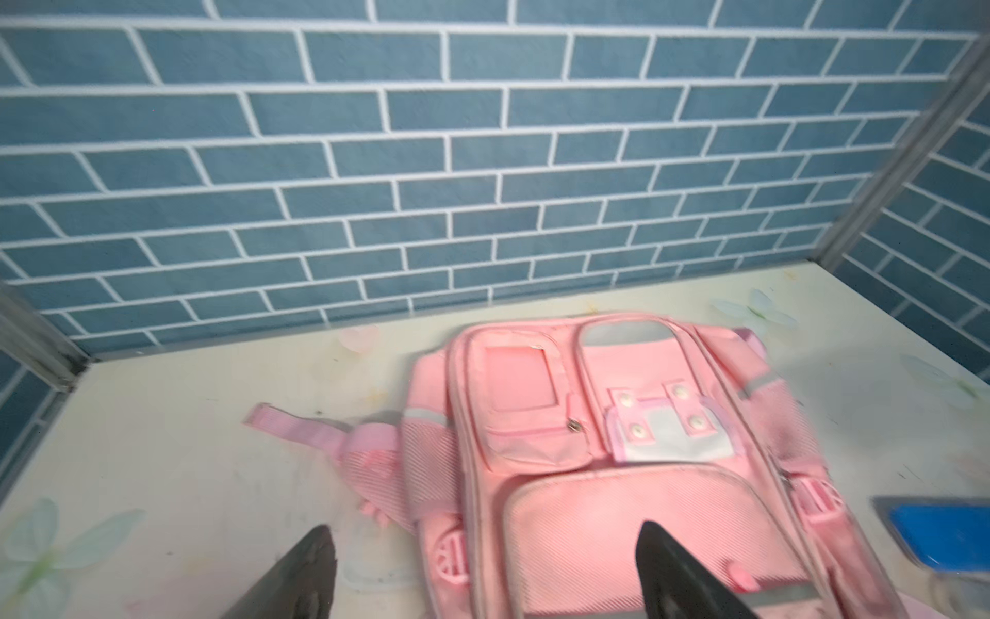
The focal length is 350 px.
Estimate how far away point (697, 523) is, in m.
0.279
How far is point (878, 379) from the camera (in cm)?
45.4
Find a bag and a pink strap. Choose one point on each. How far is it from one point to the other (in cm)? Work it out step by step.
Bag: pixel (579, 428), depth ≈ 34.0 cm
Pink strap: pixel (311, 433), depth ≈ 37.6 cm
Gap across the image ≈ 28.0 cm
Depth gap = 37.6 - 34.0 = 3.6 cm
Straight-line distance = √(gap across the image² + depth gap²) = √(28.0² + 3.6²) = 28.2 cm
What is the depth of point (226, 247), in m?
0.404
